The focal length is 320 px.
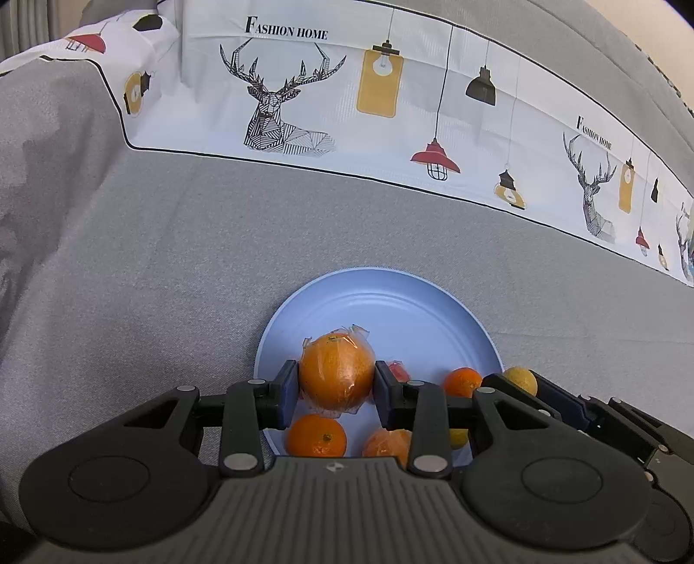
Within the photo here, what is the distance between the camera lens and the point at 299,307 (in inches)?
9.61

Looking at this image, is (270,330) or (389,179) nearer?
(270,330)

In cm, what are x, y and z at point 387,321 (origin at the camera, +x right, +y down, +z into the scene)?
(4.1, 2.7, 26.8)

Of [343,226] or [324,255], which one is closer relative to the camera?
[324,255]

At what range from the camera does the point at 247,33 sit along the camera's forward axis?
35.2 centimetres

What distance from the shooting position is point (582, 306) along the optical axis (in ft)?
1.147

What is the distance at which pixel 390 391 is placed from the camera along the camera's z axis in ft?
0.353

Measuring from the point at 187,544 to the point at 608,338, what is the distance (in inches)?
19.43

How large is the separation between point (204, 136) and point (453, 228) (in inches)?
13.77

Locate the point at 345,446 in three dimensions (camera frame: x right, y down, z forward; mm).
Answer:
(4, 99, 186)

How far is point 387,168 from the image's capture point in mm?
412

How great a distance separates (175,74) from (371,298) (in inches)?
17.92

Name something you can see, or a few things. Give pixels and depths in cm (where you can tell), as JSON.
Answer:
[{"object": "white printed band", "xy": [391, 100]}, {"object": "grey tablecloth", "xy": [174, 260], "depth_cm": 26.4}, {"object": "light blue plate", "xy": [391, 300], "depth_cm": 27.7}]

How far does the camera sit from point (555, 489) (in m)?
0.043

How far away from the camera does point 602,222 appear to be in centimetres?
48.8

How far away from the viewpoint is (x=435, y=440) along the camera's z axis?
6.9 centimetres

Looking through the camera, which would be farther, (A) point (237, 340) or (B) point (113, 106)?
(B) point (113, 106)

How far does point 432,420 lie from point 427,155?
0.436 metres
